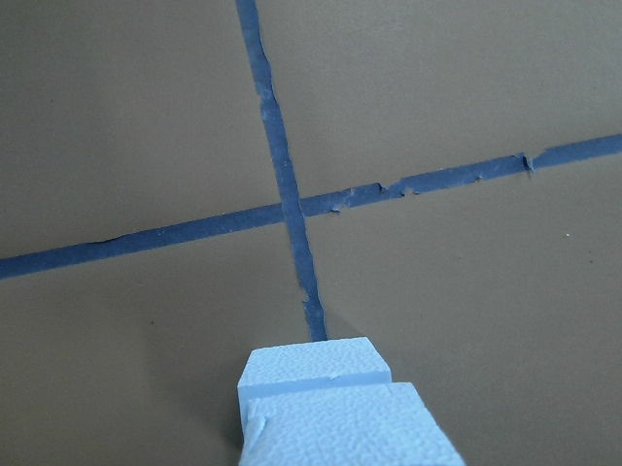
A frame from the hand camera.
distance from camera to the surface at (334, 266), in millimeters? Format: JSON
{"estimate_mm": 233}

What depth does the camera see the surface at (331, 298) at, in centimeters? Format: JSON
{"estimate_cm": 23.3}

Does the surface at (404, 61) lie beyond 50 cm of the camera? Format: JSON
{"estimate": false}

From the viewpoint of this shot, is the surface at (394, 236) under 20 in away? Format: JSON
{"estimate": true}

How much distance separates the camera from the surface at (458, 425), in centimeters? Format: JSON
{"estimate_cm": 23.5}

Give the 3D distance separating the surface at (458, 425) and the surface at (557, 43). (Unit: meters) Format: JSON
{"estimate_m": 0.209}

